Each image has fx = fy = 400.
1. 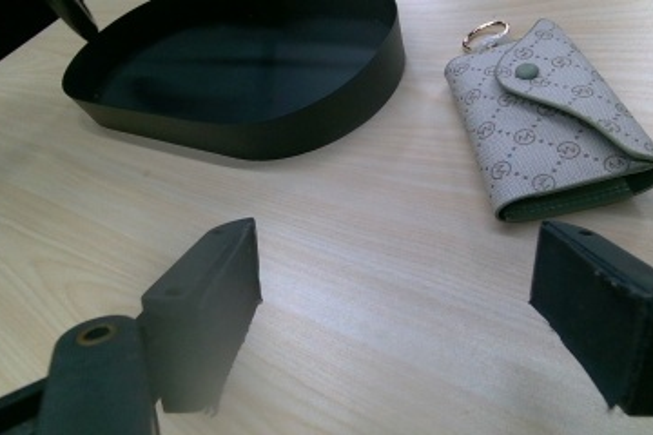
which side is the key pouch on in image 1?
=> right
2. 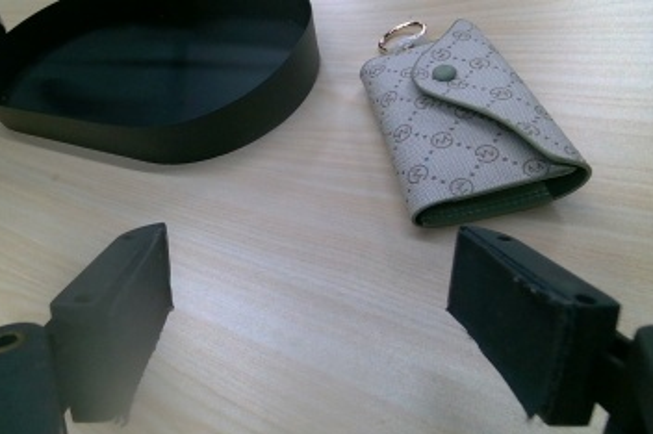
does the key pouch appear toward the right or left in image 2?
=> right
